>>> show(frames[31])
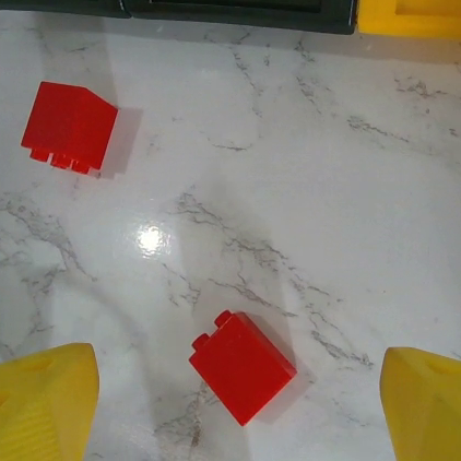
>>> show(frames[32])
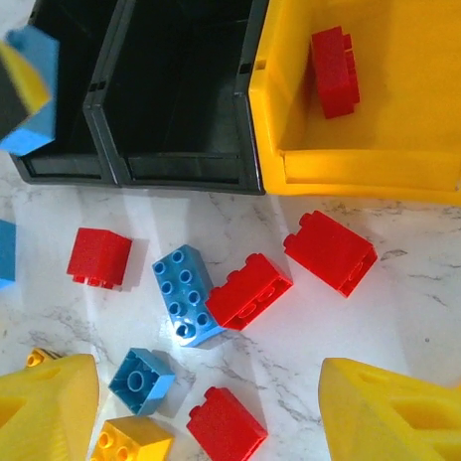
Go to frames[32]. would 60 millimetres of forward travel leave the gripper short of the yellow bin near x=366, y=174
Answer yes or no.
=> Yes
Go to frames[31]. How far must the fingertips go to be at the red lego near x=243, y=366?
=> 105 millimetres
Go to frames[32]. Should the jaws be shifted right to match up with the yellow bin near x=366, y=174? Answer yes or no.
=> Yes
